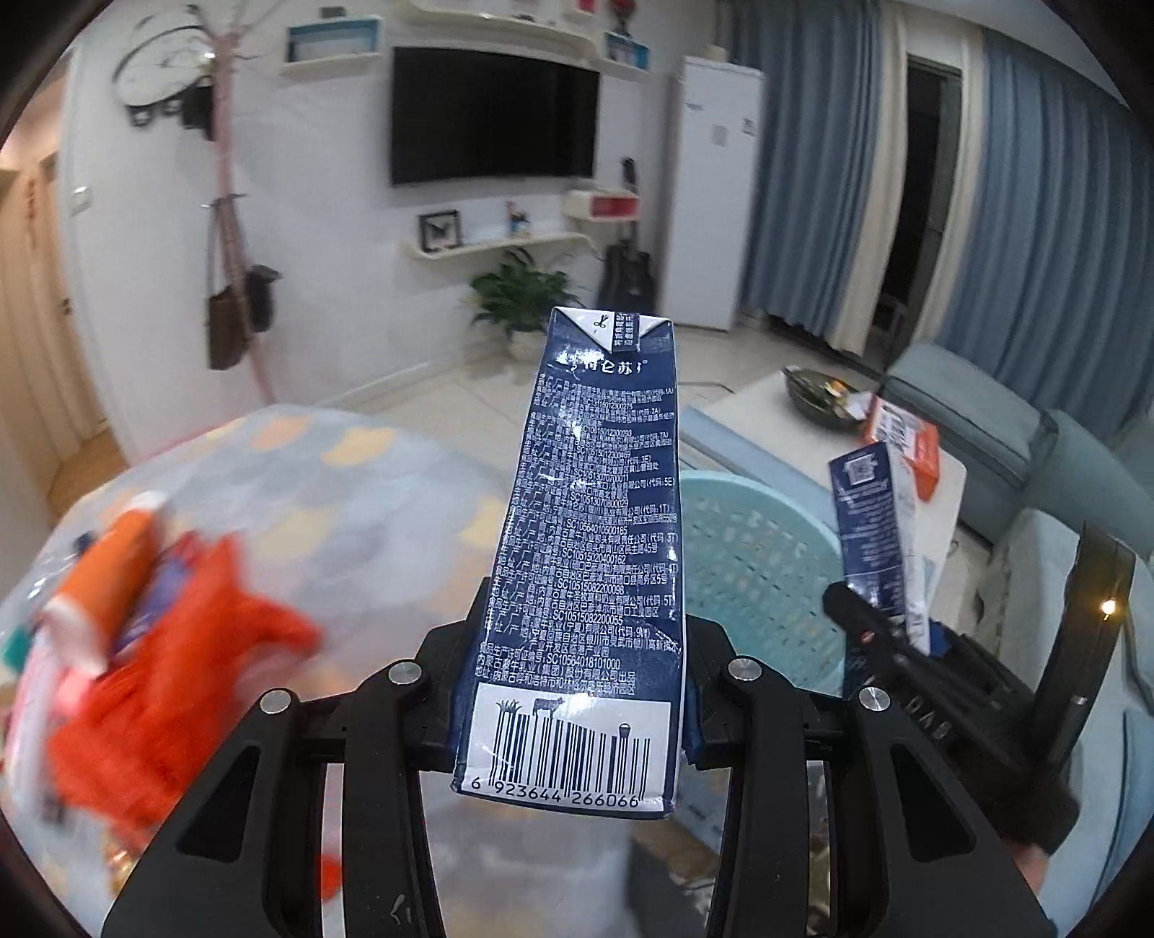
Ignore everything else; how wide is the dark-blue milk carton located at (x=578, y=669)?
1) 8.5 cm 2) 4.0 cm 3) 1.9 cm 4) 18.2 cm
2
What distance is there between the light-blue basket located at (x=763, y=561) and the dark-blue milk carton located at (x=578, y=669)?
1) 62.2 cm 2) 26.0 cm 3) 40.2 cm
3
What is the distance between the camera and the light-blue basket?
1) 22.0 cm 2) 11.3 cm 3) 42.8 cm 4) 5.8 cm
3
